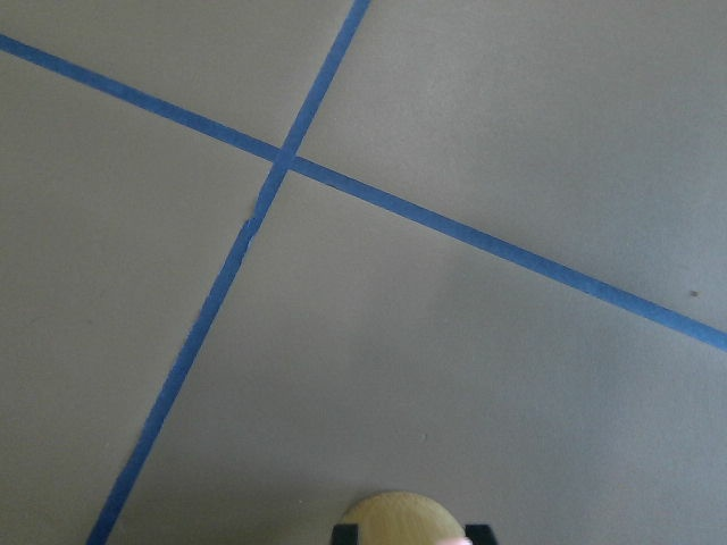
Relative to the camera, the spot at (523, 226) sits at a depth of 13 inches.
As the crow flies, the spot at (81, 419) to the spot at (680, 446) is 14 inches.
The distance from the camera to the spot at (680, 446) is 12 inches.
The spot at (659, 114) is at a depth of 13 inches.
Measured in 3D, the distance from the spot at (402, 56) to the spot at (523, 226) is 5 inches.
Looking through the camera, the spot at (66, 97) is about 13 inches away.
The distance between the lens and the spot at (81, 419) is 12 inches.
